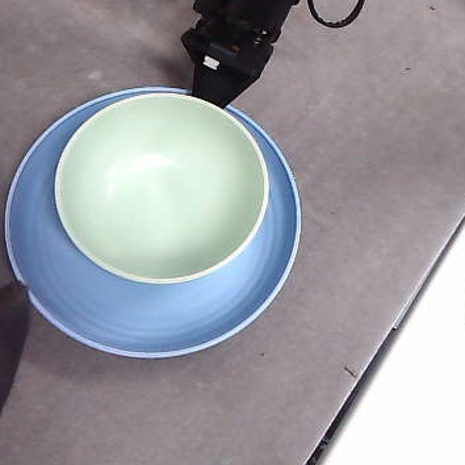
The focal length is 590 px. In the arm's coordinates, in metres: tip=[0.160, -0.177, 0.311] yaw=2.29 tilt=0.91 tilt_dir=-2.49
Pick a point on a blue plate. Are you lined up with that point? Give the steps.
Blue plate: pixel (113, 314)
Where the gripper would land if lowered straight down: (214, 447)
Error right in the image ≈ -0.066 m
Error up in the image ≈ 0.070 m
Image right, in the arm's axes = (cos(yaw), sin(yaw)) = (cos(2.29), sin(2.29)) = (-0.659, 0.752)
Image up, in the arm's axes = (-sin(yaw), cos(yaw)) = (-0.752, -0.659)
Move = error right · image right + error up · image up = -0.066 · (-0.659, 0.752) + 0.070 · (-0.752, -0.659) = (-0.009, -0.096) m
Target = tip + move = (0.160, -0.177) + (-0.009, -0.096) = (0.151, -0.273) m
Distance to move = √((-0.009)² + (-0.096)²) = 0.096 m
Lined up (within 0.02 m)? 0.096 ≥ 0.02, so no
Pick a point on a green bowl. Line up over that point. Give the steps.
Green bowl: pixel (162, 180)
Where the gripper would land if lowered straight down: (214, 447)
Error right in the image ≈ -0.044 m
Error up in the image ≈ 0.169 m
Image right, in the arm's axes = (cos(yaw), sin(yaw)) = (cos(2.29), sin(2.29)) = (-0.659, 0.752)
Image up, in the arm's axes = (-sin(yaw), cos(yaw)) = (-0.752, -0.659)
Move = error right · image right + error up · image up = -0.044 · (-0.659, 0.752) + 0.169 · (-0.752, -0.659) = (-0.098, -0.144) m
Target = tip + move = (0.160, -0.177) + (-0.098, -0.144) = (0.062, -0.321) m
Distance to move = √((-0.098)² + (-0.144)²) = 0.174 m
Lined up already (within 0.02 m)? 0.174 ≥ 0.02, so no
